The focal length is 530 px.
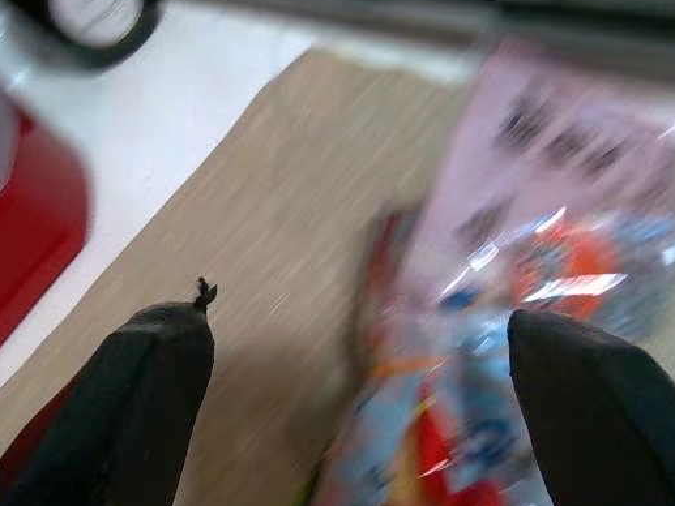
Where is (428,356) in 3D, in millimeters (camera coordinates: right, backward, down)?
(22, -131, 26)

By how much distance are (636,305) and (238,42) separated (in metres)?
0.27

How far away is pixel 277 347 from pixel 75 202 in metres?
0.16

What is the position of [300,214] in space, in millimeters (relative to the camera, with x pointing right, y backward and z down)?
(-16, -234, -17)

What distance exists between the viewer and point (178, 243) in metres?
0.26

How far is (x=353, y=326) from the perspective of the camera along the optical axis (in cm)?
19.5

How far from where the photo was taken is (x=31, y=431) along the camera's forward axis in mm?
59

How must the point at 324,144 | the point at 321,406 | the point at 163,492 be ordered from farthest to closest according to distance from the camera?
the point at 324,144 → the point at 321,406 → the point at 163,492

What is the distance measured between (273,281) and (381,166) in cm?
6.7

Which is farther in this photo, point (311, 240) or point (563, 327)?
point (311, 240)

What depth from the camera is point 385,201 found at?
0.22 meters

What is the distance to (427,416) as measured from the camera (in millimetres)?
124

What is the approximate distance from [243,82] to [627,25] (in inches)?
7.47

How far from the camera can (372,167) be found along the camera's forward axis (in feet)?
0.75

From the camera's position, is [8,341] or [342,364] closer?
[342,364]

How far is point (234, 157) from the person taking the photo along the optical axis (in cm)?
27.3

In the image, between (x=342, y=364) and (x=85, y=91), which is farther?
(x=85, y=91)

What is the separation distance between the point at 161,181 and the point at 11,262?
0.283 feet

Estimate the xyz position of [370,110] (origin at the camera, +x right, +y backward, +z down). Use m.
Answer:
(0.015, -0.244, -0.065)

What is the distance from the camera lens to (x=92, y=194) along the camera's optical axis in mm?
313

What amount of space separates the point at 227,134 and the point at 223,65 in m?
0.06

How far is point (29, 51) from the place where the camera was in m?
0.38

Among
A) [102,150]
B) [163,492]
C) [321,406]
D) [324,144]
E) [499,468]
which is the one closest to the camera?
[163,492]
